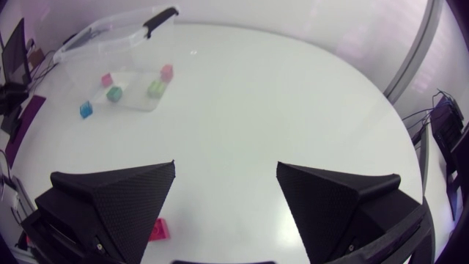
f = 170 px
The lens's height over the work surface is 257 mm.
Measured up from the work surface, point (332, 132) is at 0 mm.
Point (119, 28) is 141 mm above the work surface.
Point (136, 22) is 148 mm above the work surface.
